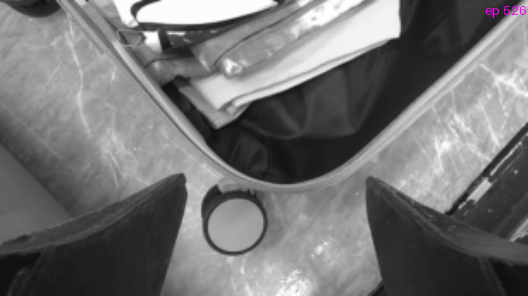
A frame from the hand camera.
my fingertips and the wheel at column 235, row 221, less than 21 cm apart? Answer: Yes
